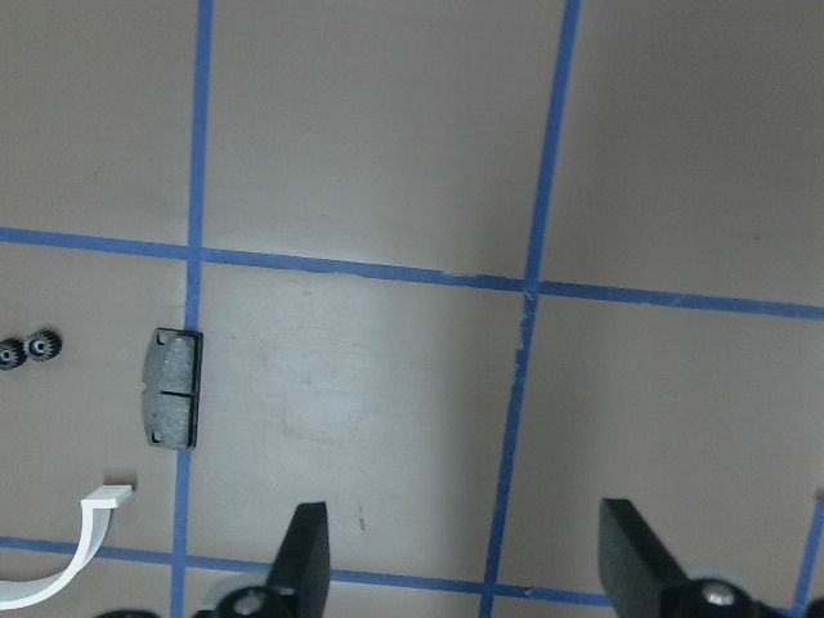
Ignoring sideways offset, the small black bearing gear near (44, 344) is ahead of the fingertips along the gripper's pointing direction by 26.9 centimetres.
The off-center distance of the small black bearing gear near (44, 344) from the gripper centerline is 28.2 centimetres left.
